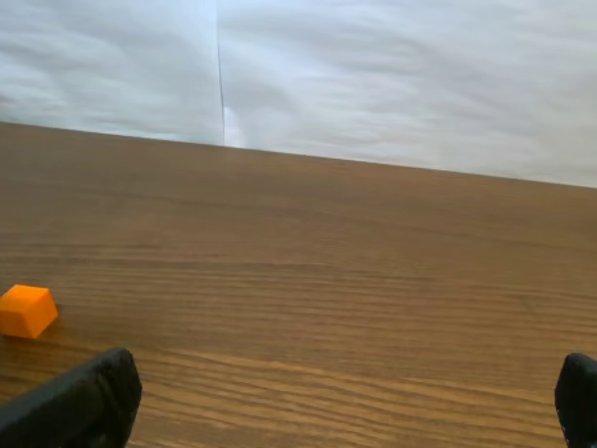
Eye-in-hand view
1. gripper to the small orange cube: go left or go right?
Left
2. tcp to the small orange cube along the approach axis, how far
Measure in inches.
6.5 inches
